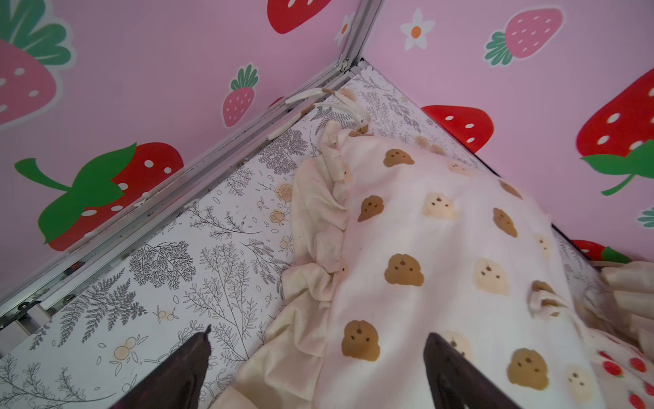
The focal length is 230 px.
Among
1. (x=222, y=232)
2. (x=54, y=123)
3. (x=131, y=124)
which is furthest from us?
(x=222, y=232)

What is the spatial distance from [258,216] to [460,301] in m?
0.246

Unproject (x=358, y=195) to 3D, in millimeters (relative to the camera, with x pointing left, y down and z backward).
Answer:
(-50, -18, -298)

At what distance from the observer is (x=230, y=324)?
0.843 ft

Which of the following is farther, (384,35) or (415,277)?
(384,35)

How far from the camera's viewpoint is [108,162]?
24.0 cm

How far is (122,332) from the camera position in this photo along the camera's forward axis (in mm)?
230

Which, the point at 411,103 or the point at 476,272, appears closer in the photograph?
the point at 476,272

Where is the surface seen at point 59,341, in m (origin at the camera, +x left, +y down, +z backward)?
(0.248, 0.116, -0.215)

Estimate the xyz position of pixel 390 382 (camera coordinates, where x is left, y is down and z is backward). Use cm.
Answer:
(-5.8, 13.3, -18.9)

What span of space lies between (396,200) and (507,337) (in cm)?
15.6

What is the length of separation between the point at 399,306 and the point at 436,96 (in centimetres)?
45.7

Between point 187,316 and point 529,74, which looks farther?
point 529,74

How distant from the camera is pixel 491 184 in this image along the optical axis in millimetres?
296

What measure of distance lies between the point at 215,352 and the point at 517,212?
0.389 m

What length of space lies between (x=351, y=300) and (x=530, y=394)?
162mm

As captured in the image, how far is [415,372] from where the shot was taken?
18.8cm

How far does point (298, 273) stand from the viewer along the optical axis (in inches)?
10.84

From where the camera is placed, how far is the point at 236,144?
0.371 metres

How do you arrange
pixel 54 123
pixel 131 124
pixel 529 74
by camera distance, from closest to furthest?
pixel 54 123, pixel 131 124, pixel 529 74

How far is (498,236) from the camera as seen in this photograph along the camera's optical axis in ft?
0.819

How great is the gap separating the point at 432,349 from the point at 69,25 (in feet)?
0.910

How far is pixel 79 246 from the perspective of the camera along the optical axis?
0.269 meters
